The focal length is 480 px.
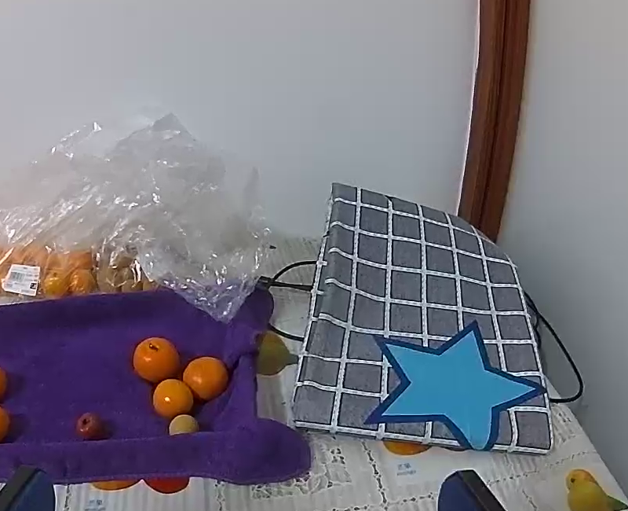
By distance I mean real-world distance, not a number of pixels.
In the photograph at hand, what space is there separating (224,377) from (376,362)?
14.2 cm

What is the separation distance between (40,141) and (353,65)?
0.431 metres

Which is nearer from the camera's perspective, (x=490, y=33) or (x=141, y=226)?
(x=141, y=226)

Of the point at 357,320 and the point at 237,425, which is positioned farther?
the point at 357,320

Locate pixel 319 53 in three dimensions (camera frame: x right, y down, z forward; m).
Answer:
(0.014, -0.271, 0.610)

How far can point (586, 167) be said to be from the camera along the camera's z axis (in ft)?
1.698

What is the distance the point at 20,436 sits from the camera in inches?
13.39

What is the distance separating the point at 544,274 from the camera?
0.616 metres

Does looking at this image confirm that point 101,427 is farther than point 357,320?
No

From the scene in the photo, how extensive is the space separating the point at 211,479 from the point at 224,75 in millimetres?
484

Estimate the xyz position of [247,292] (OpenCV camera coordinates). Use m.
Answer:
(-0.064, 0.035, 0.468)

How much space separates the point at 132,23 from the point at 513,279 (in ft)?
1.816

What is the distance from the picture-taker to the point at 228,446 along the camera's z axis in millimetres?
330

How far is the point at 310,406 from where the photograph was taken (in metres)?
0.387

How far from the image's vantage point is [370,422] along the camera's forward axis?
14.78 inches

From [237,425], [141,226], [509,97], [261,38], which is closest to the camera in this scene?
[237,425]

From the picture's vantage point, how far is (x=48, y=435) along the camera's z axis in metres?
0.347

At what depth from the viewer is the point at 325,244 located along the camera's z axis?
1.841 ft

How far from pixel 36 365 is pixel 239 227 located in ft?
0.830

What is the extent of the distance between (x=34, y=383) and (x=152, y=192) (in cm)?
25.3

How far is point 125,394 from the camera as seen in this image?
39.9 cm

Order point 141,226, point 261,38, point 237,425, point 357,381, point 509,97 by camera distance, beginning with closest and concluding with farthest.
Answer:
point 237,425
point 357,381
point 141,226
point 261,38
point 509,97

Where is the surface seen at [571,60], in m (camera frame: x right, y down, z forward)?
(0.326, -0.254, 0.513)
